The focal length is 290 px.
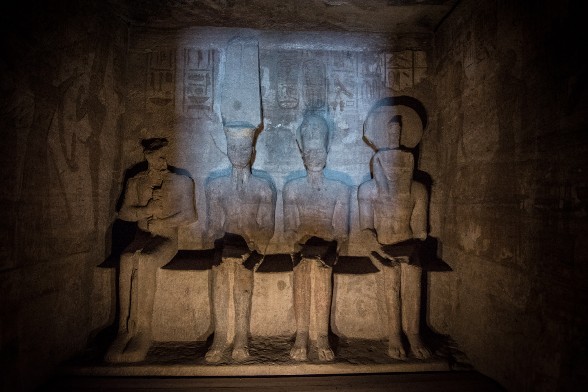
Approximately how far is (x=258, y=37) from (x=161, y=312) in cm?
395

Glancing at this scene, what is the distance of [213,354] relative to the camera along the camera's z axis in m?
2.98

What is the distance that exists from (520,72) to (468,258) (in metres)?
1.99

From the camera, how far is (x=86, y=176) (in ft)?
11.3

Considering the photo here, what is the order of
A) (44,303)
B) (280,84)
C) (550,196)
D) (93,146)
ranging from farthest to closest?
(280,84) > (93,146) > (44,303) > (550,196)

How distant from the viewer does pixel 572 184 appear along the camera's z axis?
6.92 feet

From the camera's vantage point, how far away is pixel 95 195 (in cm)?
358

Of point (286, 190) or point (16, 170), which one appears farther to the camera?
point (286, 190)

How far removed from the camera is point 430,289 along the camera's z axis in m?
3.54

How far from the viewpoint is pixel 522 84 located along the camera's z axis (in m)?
2.62

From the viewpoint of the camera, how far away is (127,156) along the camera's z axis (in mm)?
4098

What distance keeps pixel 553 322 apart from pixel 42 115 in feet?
16.2

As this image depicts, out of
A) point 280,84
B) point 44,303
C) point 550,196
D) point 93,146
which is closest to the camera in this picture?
point 550,196

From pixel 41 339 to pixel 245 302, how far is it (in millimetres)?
1969

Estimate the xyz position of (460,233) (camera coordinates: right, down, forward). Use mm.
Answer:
(2058, 458, 3531)

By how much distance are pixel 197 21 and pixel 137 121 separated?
1672mm

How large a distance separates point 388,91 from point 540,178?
241cm

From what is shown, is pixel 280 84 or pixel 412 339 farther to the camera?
pixel 280 84

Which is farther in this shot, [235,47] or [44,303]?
[235,47]

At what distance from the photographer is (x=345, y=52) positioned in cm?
425

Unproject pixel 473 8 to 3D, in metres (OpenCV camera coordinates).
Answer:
(2.13, -2.22, 3.38)

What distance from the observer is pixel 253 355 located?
3.08 meters

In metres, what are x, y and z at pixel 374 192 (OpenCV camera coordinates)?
(1.06, -0.04, 3.76)
